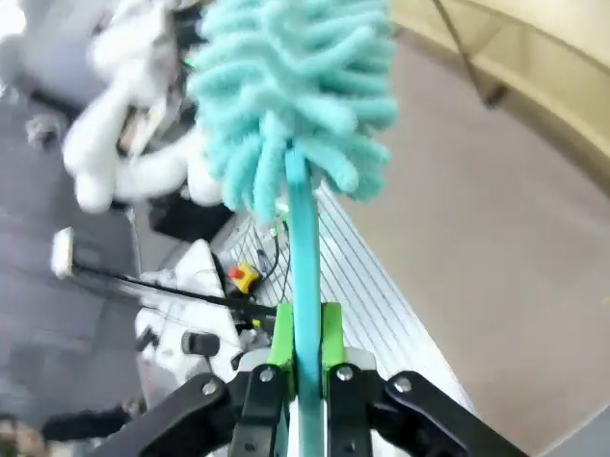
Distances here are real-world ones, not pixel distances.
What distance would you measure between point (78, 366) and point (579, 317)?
3.38 meters

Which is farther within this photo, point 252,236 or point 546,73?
point 252,236

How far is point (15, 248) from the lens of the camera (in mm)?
2656

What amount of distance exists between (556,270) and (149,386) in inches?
43.79

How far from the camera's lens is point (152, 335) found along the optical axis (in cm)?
132.0

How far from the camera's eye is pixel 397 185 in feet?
2.55

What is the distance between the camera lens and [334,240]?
102.4cm

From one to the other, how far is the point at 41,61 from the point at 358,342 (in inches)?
248.58

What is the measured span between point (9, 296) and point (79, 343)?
0.82 metres

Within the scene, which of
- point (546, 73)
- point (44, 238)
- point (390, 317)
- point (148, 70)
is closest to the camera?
point (546, 73)

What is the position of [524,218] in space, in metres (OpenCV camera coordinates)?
(0.414, -0.020, 0.567)

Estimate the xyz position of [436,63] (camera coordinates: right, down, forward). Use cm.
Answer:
(34.2, -43.5, 79.7)

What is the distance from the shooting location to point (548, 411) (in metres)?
0.43

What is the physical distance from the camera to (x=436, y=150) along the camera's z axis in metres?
0.73

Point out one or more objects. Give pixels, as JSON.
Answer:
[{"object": "fluffy teal duster", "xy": [294, 92]}]

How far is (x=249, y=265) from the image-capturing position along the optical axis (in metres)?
1.19

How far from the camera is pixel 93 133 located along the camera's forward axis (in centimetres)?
70.4

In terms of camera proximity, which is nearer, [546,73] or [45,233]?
[546,73]
